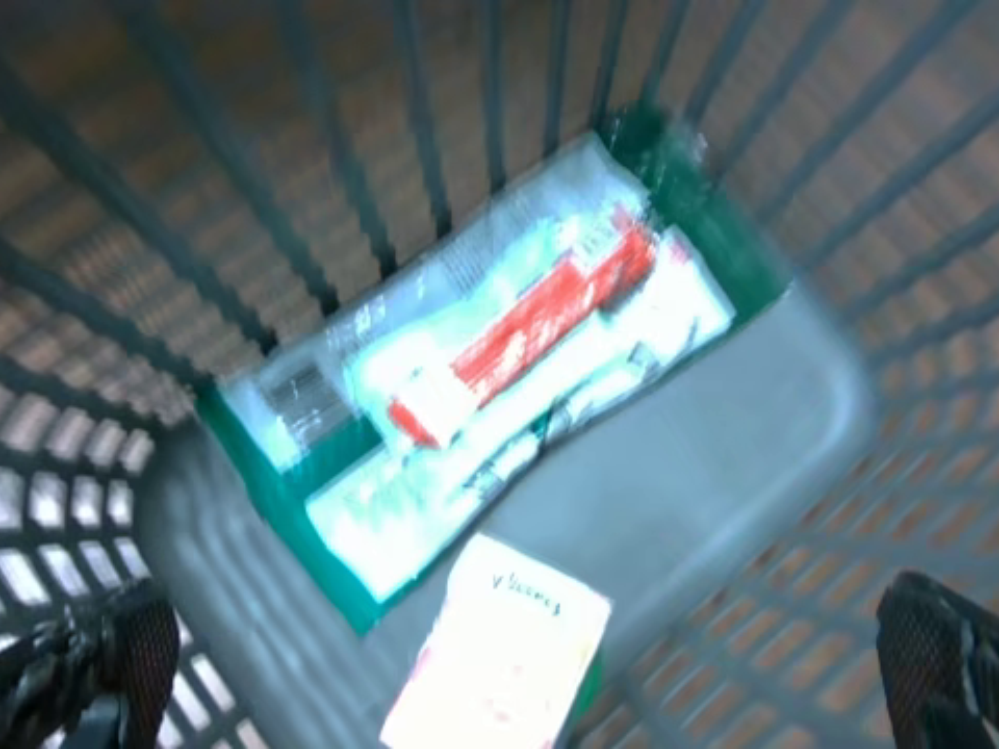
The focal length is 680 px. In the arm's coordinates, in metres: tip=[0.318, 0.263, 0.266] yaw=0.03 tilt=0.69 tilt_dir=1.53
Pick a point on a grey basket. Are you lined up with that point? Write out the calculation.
Grey basket: pixel (159, 173)
Going straight down, the gripper lands at: (498, 560)
Gap right in the picture ≈ -0.109 m
Gap up in the picture ≈ 0.118 m
Picture right, in the arm's axes = (cos(yaw), sin(yaw)) = (cos(0.03), sin(0.03)) = (1.000, 0.030)
Picture up, in the arm's axes = (-sin(yaw), cos(yaw)) = (-0.030, 1.000)
Move = gap right × picture right + gap up × picture up = -0.109 × (1.000, 0.030) + 0.118 × (-0.030, 1.000) = (-0.113, 0.115) m
Target = tip + move = (0.318, 0.263) + (-0.113, 0.115) = (0.205, 0.378) m
Distance to move = √((-0.113)² + 0.115²) = 0.161 m
Lined up (within 0.02 m)? 0.161 ≥ 0.02, so no
